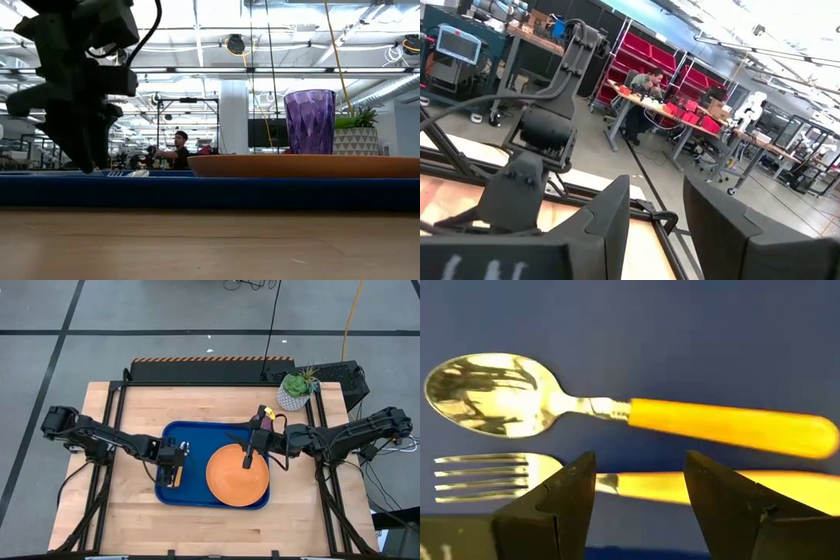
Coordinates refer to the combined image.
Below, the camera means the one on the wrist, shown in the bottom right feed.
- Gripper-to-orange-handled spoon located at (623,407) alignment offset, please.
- 0.007 metres to the left / 0.018 metres up
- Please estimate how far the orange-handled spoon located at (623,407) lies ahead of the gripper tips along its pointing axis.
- 0.029 metres
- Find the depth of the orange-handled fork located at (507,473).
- 0.141 metres
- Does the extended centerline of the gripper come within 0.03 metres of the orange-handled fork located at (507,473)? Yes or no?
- No
